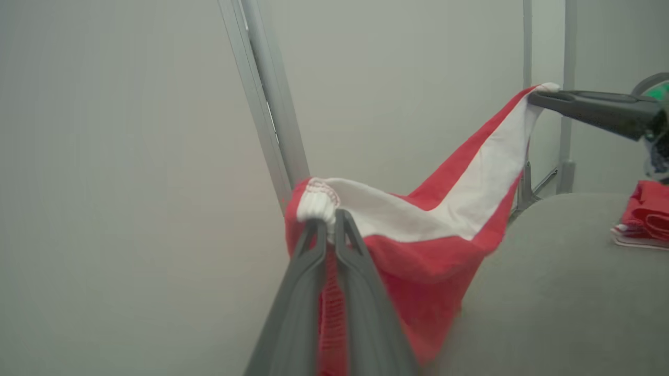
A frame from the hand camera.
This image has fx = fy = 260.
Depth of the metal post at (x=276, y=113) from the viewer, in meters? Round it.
0.42
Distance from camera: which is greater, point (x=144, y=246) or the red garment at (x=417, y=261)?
point (x=144, y=246)
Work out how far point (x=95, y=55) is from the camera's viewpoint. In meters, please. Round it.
0.26
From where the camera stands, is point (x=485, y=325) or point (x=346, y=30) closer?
point (x=485, y=325)
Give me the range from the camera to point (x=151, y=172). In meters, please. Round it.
0.31
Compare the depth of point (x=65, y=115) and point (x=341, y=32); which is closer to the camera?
point (x=65, y=115)
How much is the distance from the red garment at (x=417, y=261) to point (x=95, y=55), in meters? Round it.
0.38
